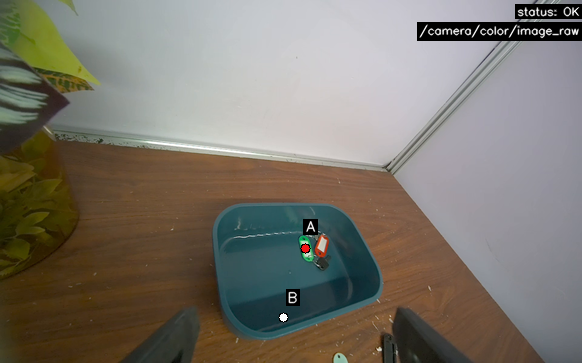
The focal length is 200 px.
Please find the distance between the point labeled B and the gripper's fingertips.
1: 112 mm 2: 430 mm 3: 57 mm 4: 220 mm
4
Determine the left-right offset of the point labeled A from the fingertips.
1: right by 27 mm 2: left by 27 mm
1
